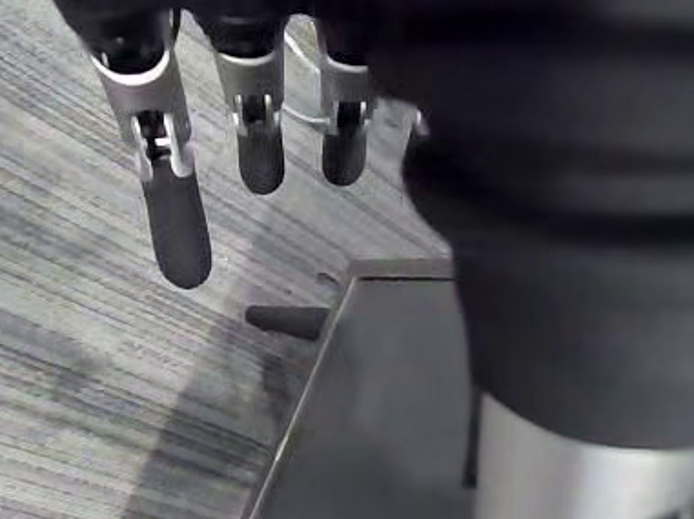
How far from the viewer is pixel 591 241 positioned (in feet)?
0.21

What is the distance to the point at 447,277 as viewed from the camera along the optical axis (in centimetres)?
35.3

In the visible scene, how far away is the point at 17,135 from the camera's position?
1.661ft

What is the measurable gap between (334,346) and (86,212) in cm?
29.7

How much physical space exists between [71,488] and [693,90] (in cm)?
62.6

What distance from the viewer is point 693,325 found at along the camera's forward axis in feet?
0.21

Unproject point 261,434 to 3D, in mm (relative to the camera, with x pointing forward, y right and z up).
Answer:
(649, -101, -205)

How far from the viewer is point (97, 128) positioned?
54.1cm

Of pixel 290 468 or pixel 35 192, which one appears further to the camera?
pixel 35 192

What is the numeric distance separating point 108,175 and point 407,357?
1.219 feet

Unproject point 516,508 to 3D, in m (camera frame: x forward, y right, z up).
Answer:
(0.080, 0.024, -0.035)

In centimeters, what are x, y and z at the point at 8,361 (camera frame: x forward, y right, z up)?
(51.1, -31.7, -9.6)

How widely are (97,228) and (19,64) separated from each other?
166 mm

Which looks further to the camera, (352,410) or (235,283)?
(235,283)

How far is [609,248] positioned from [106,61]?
0.09 metres

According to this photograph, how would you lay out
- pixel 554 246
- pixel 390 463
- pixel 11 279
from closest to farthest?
pixel 554 246, pixel 390 463, pixel 11 279

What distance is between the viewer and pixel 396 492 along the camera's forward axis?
1.016ft

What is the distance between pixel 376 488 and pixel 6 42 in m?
0.50

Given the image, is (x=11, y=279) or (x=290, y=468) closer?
(x=290, y=468)

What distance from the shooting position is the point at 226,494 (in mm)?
630

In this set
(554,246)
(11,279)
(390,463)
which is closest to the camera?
(554,246)

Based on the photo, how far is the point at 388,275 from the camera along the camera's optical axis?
0.41 metres

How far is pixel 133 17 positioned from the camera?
8.9cm
